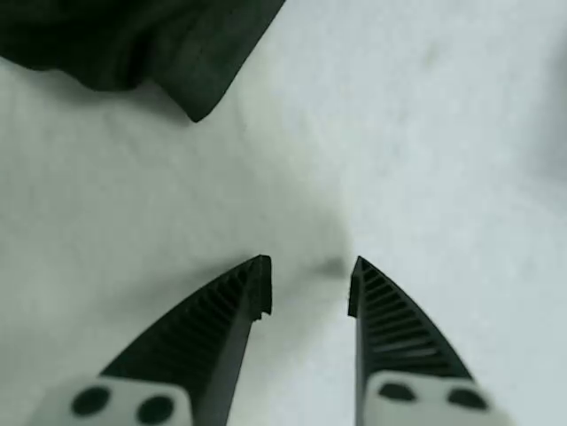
depth of the point at (420, 33) Roughly 12.6 centimetres.
Depth to the point at (297, 178), please. The camera is 12.6 centimetres from the point at (297, 178).
Please verify whether the lens is less than 6 centimetres from the point at (335, 17). Answer yes or no. No.
How far away from the viewer does the point at (524, 39) sit? I'd estimate 12.9 centimetres.
how far is it the point at (16, 248) to the point at (297, 178) Around 8.7 centimetres.
